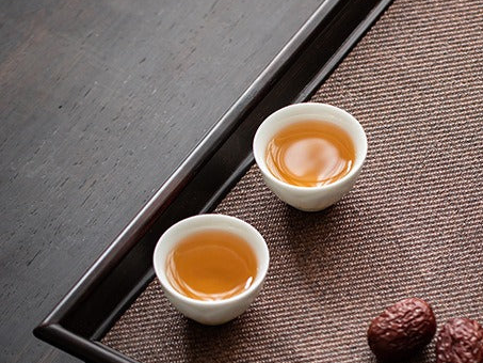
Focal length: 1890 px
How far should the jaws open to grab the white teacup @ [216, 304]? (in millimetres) 59 millimetres
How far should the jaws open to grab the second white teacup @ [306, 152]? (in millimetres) 60 millimetres
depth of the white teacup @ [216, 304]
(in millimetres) 966 millimetres
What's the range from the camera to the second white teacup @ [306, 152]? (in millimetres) 1030 millimetres
